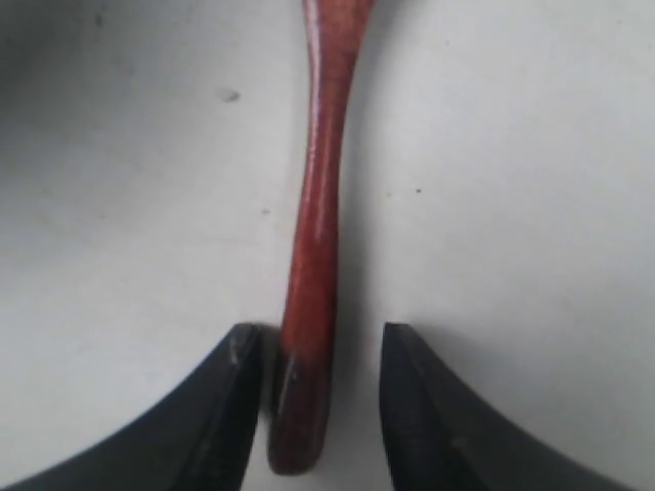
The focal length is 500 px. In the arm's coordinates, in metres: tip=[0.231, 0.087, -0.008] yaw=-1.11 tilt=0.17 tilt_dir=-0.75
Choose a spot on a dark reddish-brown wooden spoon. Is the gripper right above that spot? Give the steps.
Dark reddish-brown wooden spoon: at (335, 23)
Spot straight below the gripper: (323, 358)
Error right in the image ≈ 0.001 m
Error up in the image ≈ 0.074 m
Image right, in the arm's axes = (cos(yaw), sin(yaw)) = (cos(-1.11), sin(-1.11)) = (0.445, -0.896)
Image up, in the arm's axes = (-sin(yaw), cos(yaw)) = (0.896, 0.445)
Move = error right * image right + error up * image up = 0.001 * (0.445, -0.896) + 0.074 * (0.896, 0.445) = (0.067, 0.032) m
Target = tip + move = (0.231, 0.087) + (0.067, 0.032) = (0.298, 0.119) m
Distance to move = sqrt(0.067^2 + 0.032^2) = 0.074 m
Lined up (within 0.02 m)? 0.074 >= 0.02, so no
